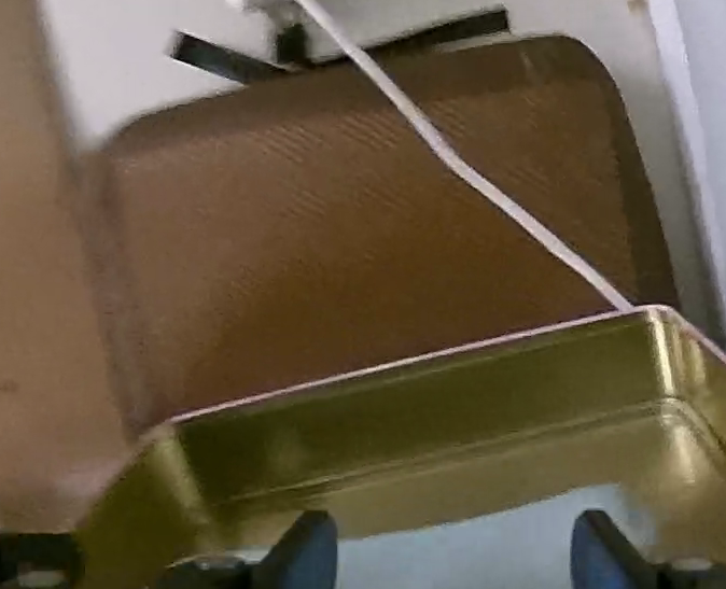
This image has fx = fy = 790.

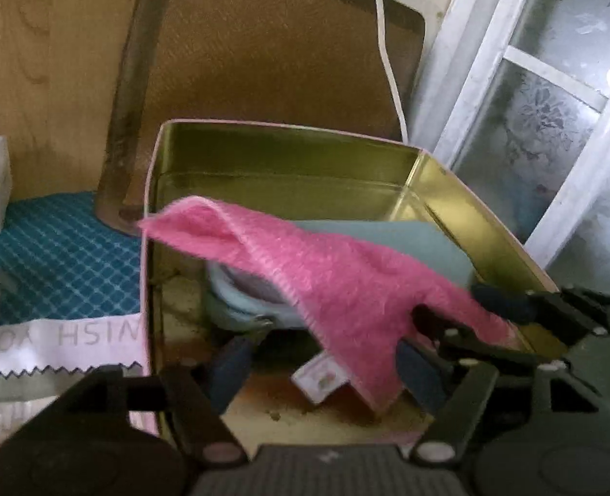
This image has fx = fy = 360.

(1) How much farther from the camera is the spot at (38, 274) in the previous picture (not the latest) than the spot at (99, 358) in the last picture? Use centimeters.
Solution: 32.5 cm
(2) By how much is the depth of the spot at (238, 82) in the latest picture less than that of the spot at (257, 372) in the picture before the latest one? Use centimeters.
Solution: 15.2 cm
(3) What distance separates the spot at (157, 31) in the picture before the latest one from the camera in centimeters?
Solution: 49.1 cm
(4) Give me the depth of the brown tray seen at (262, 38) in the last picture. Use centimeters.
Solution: 32.5 cm
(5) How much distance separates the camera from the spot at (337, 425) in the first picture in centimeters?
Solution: 44.6 cm
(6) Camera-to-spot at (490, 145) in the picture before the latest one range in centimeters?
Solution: 47.1 cm
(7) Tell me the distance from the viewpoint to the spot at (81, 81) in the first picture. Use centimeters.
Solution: 49.4 cm
